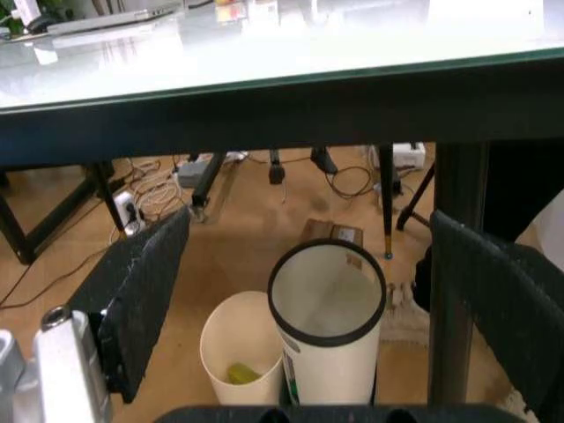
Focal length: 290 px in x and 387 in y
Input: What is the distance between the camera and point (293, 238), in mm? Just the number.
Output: 1357
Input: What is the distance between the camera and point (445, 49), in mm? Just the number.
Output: 187
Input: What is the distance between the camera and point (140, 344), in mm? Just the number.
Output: 85
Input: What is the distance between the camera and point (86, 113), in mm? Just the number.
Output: 234
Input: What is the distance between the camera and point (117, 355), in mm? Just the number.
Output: 75
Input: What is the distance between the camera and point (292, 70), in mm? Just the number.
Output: 201
